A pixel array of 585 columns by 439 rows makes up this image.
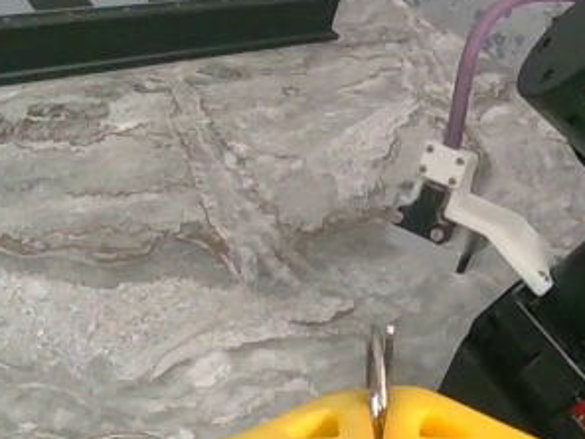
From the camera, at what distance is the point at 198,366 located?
381 mm

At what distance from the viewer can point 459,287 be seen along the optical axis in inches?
18.28

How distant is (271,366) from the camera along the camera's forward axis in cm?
39.0

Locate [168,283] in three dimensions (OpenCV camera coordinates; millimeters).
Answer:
(-63, 32, 414)

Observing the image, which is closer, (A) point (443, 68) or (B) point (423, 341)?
(B) point (423, 341)

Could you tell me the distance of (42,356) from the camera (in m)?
0.36

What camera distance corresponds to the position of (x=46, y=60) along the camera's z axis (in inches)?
20.03

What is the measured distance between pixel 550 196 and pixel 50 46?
36.2 cm

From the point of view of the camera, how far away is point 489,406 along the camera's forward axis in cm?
31.5

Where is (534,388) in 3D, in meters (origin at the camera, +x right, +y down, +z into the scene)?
(0.089, 0.062, 0.283)

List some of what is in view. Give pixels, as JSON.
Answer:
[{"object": "keyring", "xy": [378, 362]}]

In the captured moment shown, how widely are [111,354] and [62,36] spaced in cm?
23.0

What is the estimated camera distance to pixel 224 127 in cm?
52.4

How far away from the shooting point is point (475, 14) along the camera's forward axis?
797 millimetres

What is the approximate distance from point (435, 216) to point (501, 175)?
10.46 inches

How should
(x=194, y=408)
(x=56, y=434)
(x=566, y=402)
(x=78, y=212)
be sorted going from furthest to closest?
(x=78, y=212) > (x=194, y=408) > (x=56, y=434) > (x=566, y=402)

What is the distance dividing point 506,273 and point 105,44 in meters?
0.30

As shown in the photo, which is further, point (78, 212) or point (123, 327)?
point (78, 212)
